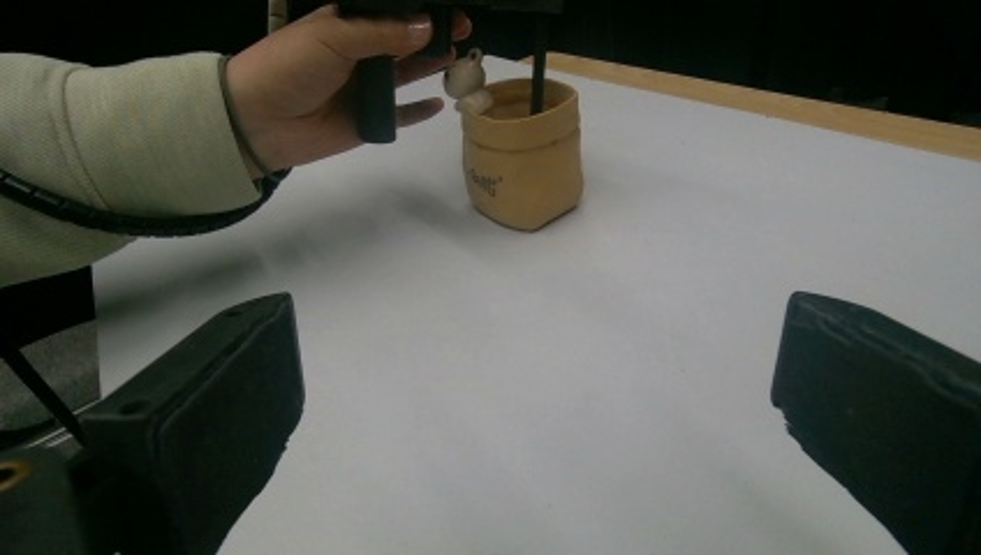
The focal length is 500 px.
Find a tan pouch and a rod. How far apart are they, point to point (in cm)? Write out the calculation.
Tan pouch: pixel (521, 163), depth: about 30.5 cm
Rod: pixel (537, 86), depth: about 31.7 cm
Difference across the image: about 5.2 cm
Depth difference = 31.7 - 30.5 = 1.2 cm
Distance = sqrt(difference across the image^2 + depth difference^2) = sqrt(5.2^2 + 1.2^2) = 5.3 cm
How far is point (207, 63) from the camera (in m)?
0.274
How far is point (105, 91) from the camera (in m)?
0.264
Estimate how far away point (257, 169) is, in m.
0.304
